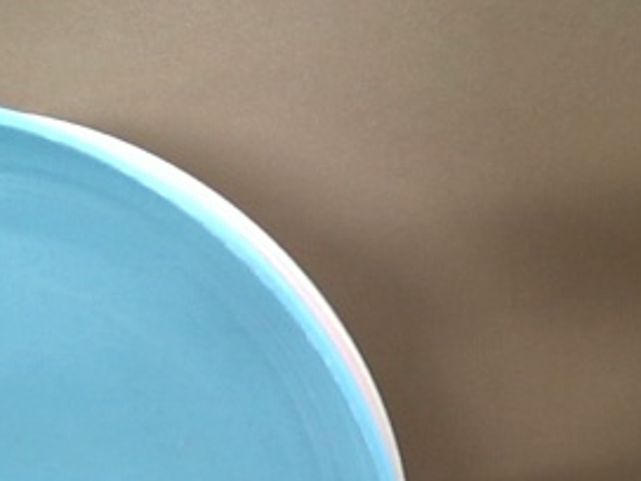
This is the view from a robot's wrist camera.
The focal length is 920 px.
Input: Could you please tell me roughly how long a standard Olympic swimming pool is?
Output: 50 metres
Input: How far into the scene is pixel [547, 213], counting from the camera in millimeters? A rough figure will do. Tell me briefly.
Output: 213 mm or so.
Input: Depth reading at pixel [496, 38] in millimeters? A rough figure will do. Tell me briefly.
Output: Roughly 210 mm from the viewpoint.
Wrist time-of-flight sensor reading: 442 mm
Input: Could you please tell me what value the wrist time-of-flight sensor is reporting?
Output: The wrist time-of-flight sensor is reporting 442 mm.
Input: the depth at the point seen at [378, 430] in millimeters? A rough figure will do. Tell me briefly.
Output: Estimated at 184 mm.
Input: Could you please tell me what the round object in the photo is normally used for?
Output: Holding or serving food
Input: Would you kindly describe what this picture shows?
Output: The picture shows part of a round blue dish with a pale rim resting on a plain brown surface.
